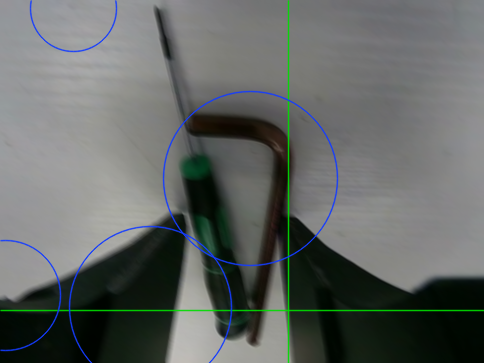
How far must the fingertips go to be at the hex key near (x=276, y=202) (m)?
0.020 m.

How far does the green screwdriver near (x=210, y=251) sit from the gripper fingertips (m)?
0.014 m.

